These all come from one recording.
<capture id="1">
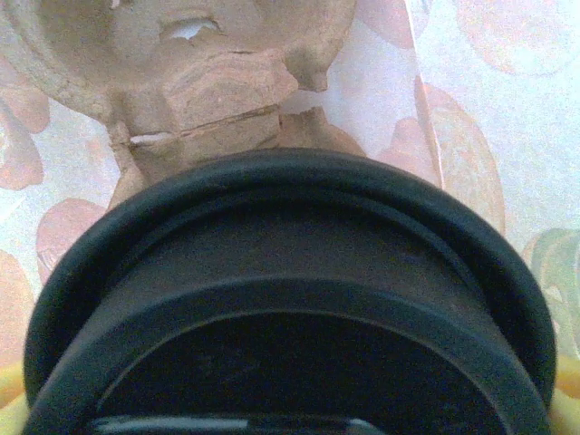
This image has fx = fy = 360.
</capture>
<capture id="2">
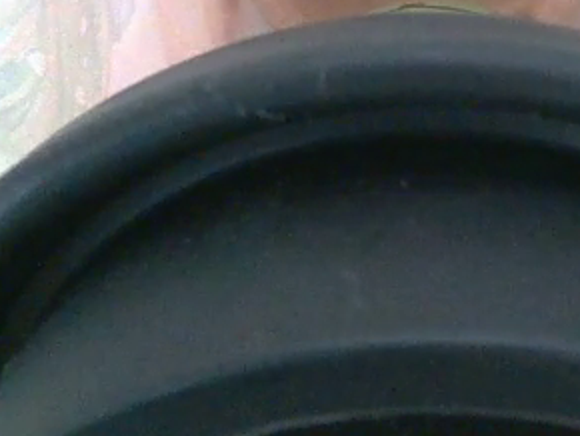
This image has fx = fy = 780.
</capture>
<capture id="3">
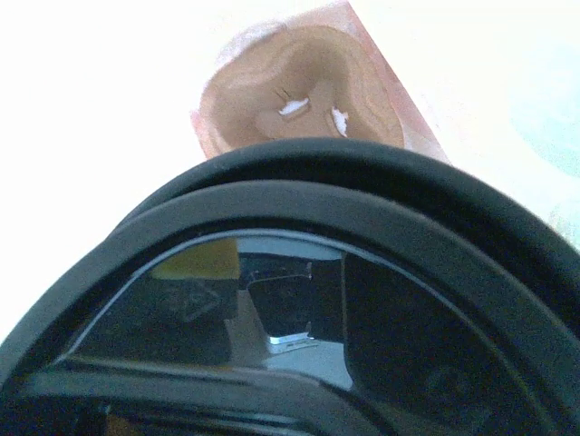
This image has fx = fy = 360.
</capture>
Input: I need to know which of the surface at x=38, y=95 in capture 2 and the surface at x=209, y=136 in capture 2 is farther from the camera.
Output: The surface at x=38, y=95 in capture 2.
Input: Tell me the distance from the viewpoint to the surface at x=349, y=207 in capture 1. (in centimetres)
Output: 6.6 cm.
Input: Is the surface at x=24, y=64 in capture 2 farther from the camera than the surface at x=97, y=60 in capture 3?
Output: Yes.
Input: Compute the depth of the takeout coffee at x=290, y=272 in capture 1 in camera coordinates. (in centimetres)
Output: 4.9 cm.
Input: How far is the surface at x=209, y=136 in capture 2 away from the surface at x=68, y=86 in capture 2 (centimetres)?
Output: 24.8 cm.
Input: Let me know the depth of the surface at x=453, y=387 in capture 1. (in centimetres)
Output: 5.3 cm.
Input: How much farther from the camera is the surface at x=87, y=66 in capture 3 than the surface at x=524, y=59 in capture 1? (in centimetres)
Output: 10.1 cm.
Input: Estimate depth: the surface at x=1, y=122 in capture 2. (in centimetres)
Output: 30.7 cm.
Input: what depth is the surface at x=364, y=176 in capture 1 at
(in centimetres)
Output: 6.3 cm.
